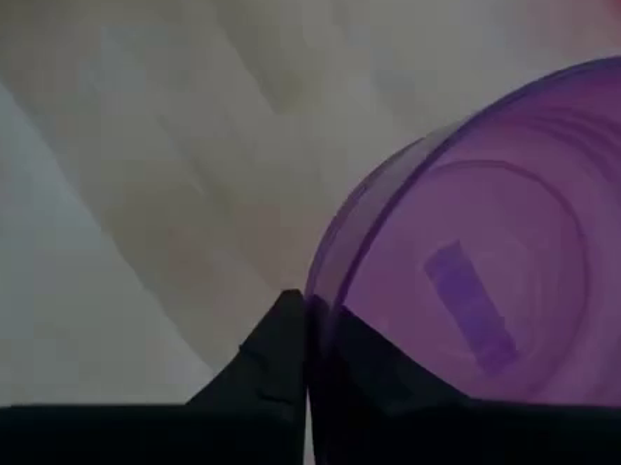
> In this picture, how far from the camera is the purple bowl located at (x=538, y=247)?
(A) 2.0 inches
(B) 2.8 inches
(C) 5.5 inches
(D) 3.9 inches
(C)
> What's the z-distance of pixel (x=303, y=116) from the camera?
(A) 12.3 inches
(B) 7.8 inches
(B)
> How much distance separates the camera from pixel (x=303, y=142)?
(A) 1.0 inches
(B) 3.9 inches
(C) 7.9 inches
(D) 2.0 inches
(C)
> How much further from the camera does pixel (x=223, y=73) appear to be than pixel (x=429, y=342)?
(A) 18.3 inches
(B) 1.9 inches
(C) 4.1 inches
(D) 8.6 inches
(B)
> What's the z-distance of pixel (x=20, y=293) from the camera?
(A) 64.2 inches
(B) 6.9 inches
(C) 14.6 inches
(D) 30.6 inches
(B)
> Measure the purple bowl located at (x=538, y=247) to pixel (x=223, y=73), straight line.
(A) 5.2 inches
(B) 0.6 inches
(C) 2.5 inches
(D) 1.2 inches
(A)
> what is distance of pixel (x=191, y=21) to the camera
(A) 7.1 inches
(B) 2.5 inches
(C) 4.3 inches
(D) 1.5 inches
(A)
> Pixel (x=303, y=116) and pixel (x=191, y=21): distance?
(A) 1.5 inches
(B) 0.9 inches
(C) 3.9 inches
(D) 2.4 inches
(D)
